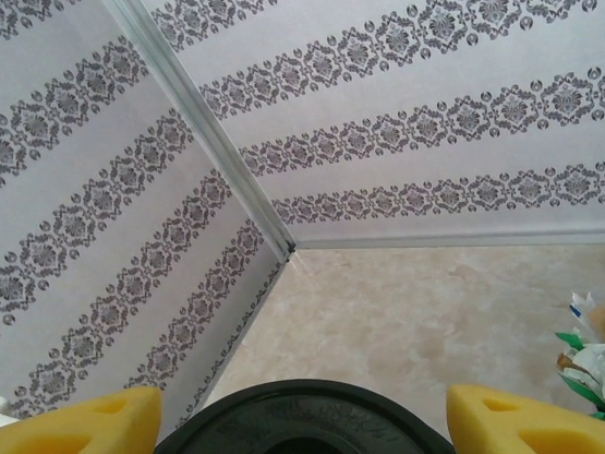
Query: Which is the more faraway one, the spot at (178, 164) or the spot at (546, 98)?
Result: The spot at (178, 164).
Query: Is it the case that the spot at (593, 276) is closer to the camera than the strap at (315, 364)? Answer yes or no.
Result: No strap in this image.
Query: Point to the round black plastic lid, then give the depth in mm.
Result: (302, 446), 84 millimetres
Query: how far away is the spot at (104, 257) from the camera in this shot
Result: 662 millimetres.
